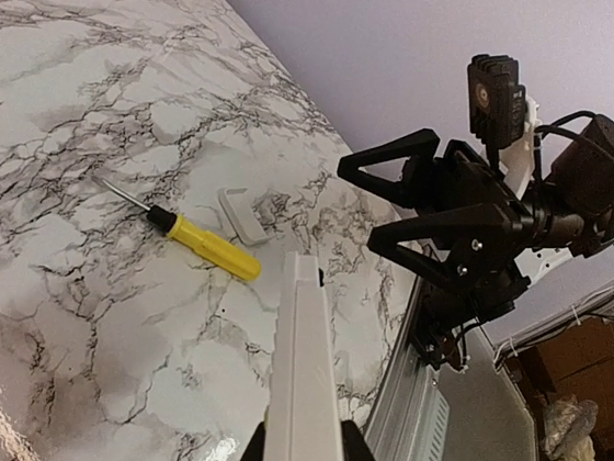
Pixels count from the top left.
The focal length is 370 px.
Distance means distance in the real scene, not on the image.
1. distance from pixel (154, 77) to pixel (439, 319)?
18.7 in
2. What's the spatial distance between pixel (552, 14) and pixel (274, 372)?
28.8 in
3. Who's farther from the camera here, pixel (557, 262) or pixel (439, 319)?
pixel (439, 319)
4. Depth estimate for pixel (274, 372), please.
3.3 in
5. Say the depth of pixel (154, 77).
13.7 in
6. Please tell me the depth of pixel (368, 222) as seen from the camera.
21.6 in
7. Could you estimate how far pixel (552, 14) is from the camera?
19.1 in
